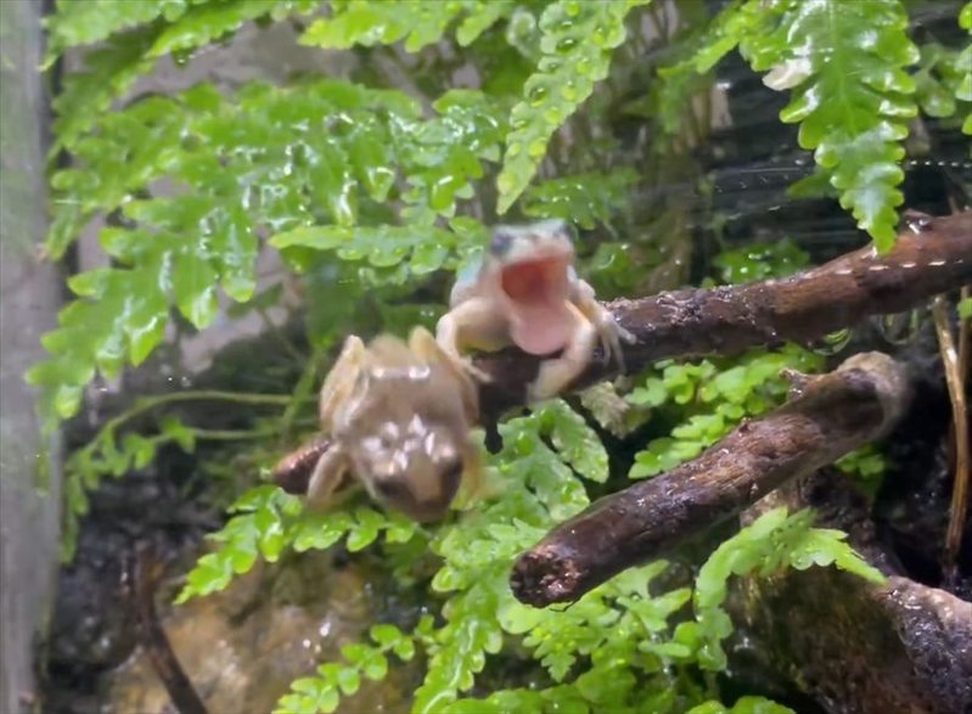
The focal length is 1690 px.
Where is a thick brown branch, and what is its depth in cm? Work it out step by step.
Position in the image: (715, 481)
Edge pixels: (515, 594), (905, 375)
Apparent span = √((905 − 515)² + (594 − 375)²) = 447 px
Physical span ≈ 8.2 cm
Depth = focal length × physical span / apparent span = 1690 × 8.2 / 447 = 31.0 cm
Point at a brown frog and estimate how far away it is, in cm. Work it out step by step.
Position in the image: (397, 425)
Edge pixels: (392, 337), (406, 515)
Apparent span = √((406 − 392)² + (515 − 337)²) = 179 px
Physical span ≈ 2.9 cm
Depth = focal length × physical span / apparent span = 1690 × 2.9 / 179 = 27.4 cm
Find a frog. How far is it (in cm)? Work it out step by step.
Position in the image: (531, 307)
Edge pixels: (460, 273), (623, 358)
Apparent span = √((623 − 460)² + (358 − 273)²) = 184 px
Physical span ≈ 3.2 cm
Depth = focal length × physical span / apparent span = 1690 × 3.2 / 184 = 29.4 cm
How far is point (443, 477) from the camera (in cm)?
27.0
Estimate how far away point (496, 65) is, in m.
0.441
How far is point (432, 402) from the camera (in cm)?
27.5
